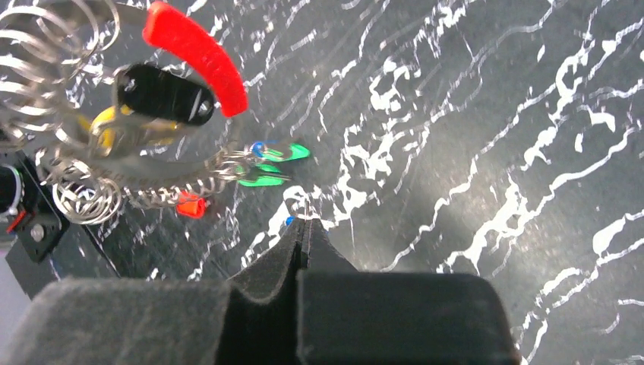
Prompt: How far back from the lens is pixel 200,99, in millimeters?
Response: It's 164 mm away.

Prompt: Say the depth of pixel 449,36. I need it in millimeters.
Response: Depth: 256 mm.

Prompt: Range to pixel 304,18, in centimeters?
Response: 30.1 cm from the camera.

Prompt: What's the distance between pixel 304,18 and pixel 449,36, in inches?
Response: Straight line: 5.1 in.

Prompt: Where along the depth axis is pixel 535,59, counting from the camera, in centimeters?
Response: Somewhere near 23.5 cm.

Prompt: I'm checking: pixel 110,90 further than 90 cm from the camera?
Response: No.

